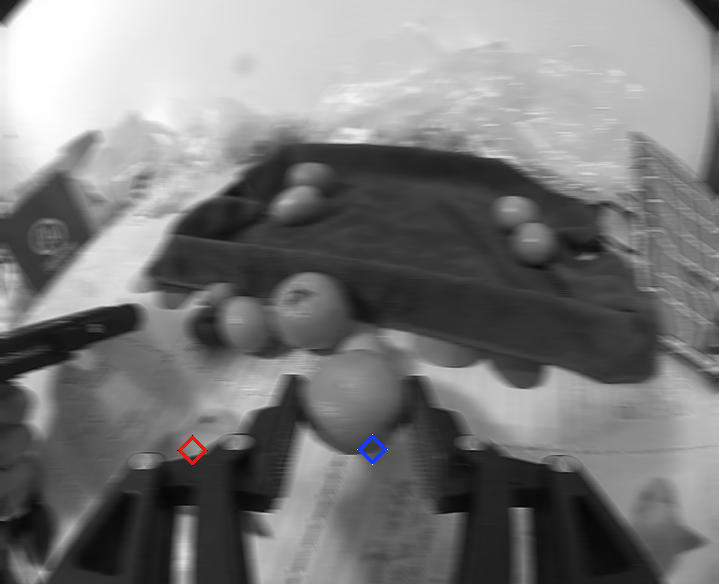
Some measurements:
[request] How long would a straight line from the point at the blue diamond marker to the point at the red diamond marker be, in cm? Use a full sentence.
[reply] The vector from the point at the blue diamond marker to the point at the red diamond marker has a length of 9.7 cm.
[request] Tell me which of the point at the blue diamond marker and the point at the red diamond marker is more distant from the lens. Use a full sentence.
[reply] Between the point at the blue diamond marker and the point at the red diamond marker, the object deeper in the scene is the point at the red diamond marker.
